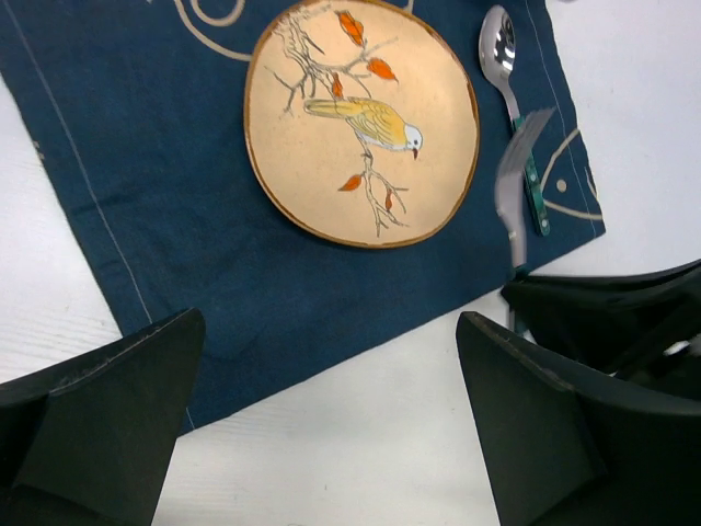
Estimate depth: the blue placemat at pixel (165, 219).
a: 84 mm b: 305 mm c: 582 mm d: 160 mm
b
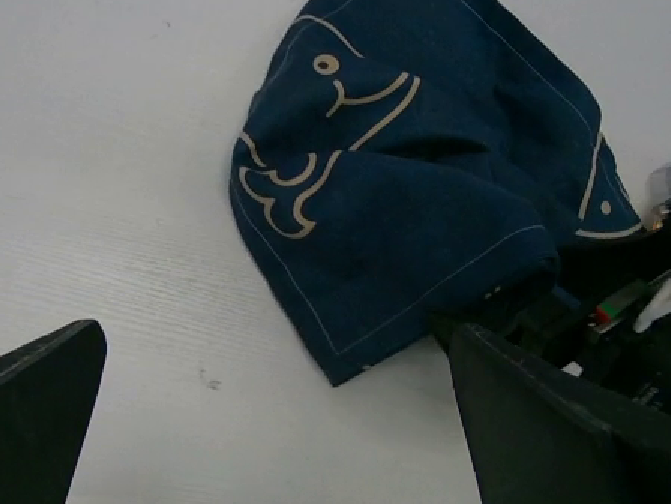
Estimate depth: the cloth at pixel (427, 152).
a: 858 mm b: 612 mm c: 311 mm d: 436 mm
d
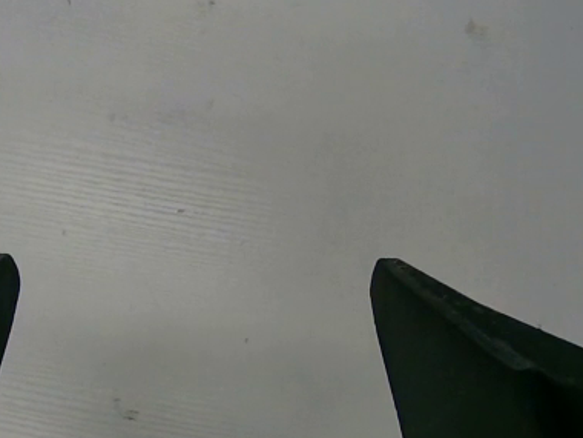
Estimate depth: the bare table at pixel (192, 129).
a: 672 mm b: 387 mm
b
